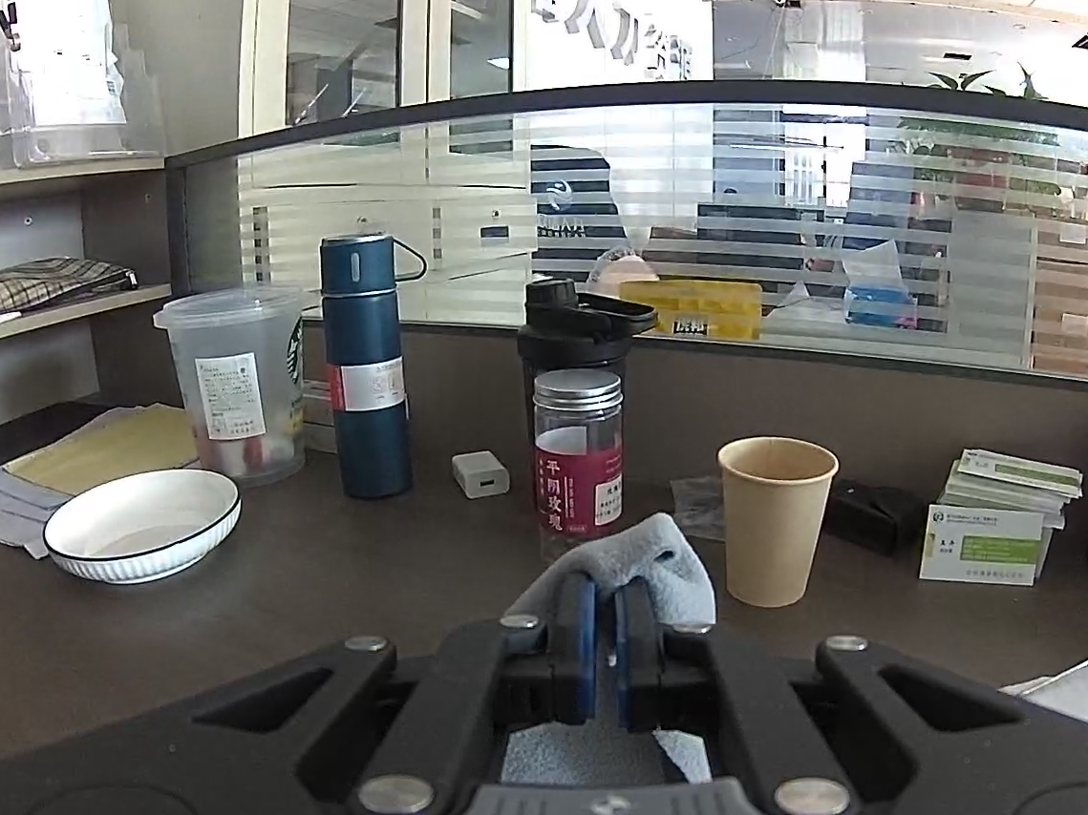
- If the image were flipped so that up becomes down, which side of the paper cup would the jar be on, left or right?
- Left
- Poking the paper cup so it drifts away from the jar: right or left side, as the camera sees it?
- Left
